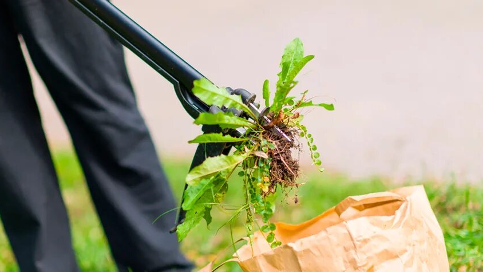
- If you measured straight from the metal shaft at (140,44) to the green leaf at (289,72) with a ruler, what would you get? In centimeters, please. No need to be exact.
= 30
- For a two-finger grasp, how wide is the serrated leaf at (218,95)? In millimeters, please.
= 31
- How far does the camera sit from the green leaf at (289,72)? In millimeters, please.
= 1599
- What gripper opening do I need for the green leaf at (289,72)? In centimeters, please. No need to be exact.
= 3
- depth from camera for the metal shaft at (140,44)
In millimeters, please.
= 1706
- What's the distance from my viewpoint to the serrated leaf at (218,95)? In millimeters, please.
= 1581
